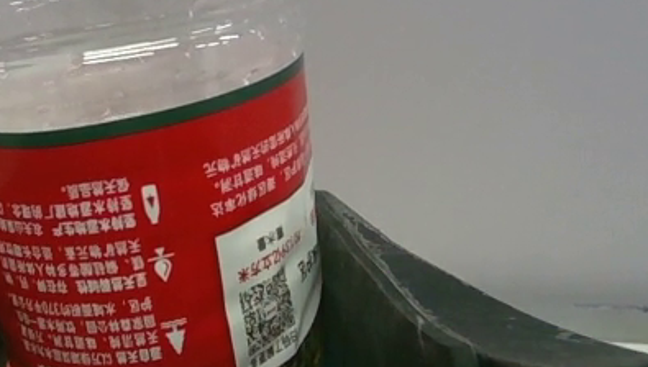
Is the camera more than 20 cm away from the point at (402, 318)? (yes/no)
no

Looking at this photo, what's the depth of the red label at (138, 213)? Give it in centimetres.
around 9 cm

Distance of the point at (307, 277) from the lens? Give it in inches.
around 4 in

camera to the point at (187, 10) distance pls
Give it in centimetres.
around 9 cm

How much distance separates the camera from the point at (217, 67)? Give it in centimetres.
around 9 cm

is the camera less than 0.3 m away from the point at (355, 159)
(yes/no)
no

